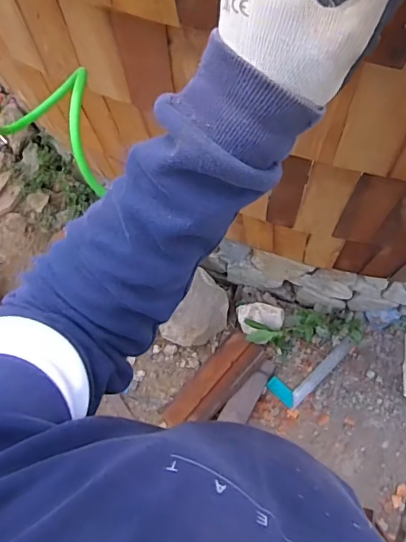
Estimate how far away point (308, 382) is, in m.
1.510
